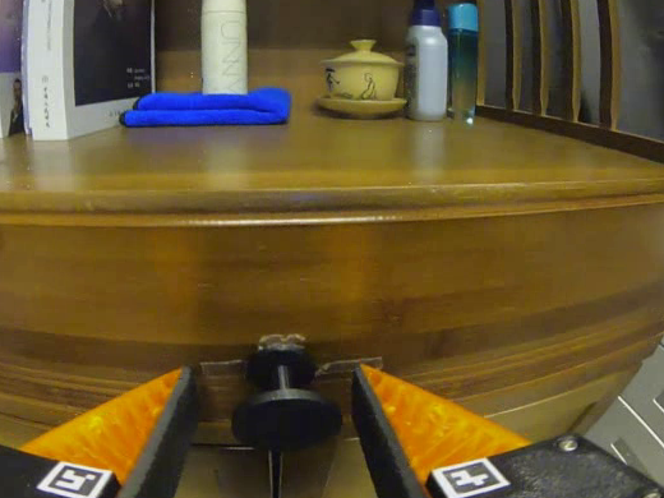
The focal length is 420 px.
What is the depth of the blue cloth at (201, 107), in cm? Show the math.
Real size ≈ 15.1 cm
Opposite edges: (131, 109), (290, 105)
Size in pixels = √((290 − 131)² + (109 − 105)²) = 159 px
Distance = focal length × real size / size in pixels = 420 × 15.1 / 159 = 39.9 cm
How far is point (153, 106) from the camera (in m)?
0.384
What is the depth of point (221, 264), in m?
0.136
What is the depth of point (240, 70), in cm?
44.3
